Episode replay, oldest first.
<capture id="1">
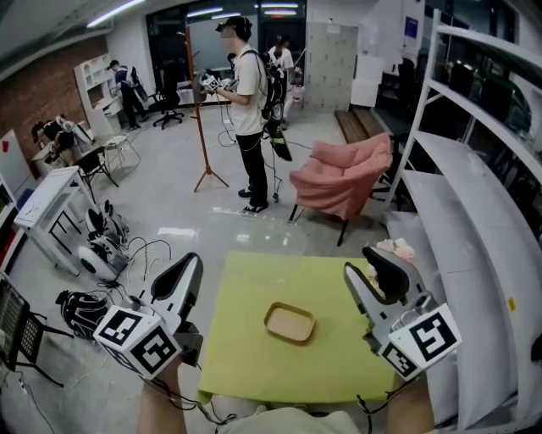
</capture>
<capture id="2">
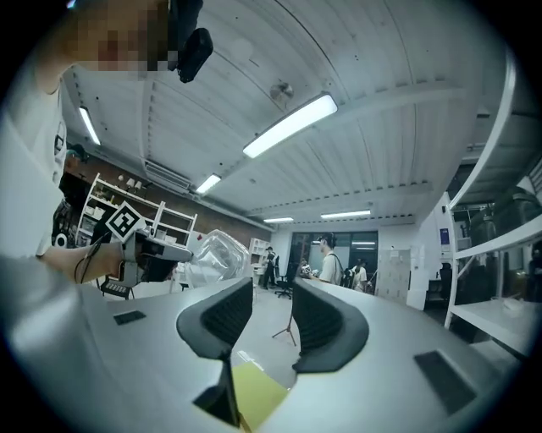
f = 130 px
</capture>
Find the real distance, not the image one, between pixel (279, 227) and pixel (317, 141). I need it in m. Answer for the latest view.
roughly 4.56 m
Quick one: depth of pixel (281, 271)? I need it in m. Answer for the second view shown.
roughly 5.30 m
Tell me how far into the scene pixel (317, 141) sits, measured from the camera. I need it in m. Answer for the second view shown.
roughly 1.64 m
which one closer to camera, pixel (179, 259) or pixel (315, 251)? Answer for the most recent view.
pixel (179, 259)
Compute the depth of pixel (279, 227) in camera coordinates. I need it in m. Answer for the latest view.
roughly 5.91 m
